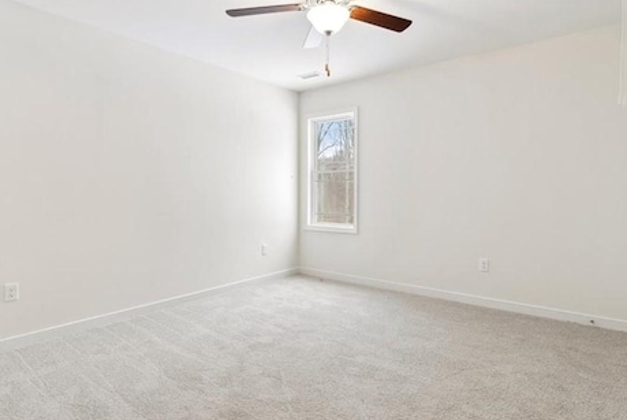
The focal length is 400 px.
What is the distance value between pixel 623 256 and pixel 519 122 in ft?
4.63

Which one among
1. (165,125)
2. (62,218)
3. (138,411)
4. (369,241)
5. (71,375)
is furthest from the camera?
(369,241)

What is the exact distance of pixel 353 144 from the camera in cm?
501

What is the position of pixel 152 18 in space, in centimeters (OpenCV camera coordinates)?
(-128, -152, 314)

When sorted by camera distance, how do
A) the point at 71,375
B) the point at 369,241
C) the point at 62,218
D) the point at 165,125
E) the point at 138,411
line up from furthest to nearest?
the point at 369,241, the point at 165,125, the point at 62,218, the point at 71,375, the point at 138,411

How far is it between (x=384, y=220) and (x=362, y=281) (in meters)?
0.80

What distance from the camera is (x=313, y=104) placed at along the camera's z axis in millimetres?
5283

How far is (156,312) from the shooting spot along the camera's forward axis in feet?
12.4

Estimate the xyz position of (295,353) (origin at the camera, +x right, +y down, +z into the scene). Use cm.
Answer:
(-12, 101, 286)

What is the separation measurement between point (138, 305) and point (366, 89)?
3.40 meters

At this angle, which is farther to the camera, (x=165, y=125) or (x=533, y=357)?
(x=165, y=125)

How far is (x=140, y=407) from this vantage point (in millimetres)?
2174

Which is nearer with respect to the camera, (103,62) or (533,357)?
(533,357)

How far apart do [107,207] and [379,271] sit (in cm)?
293

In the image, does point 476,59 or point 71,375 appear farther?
point 476,59

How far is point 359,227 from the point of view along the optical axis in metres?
4.85

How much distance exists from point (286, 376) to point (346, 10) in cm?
227

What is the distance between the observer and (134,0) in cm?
285

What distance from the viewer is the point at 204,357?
2799 mm

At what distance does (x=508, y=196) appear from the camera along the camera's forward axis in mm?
3786

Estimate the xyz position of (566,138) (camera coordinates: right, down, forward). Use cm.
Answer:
(221, -62, 345)

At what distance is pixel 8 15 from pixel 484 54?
4.00 meters

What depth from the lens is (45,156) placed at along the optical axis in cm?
306
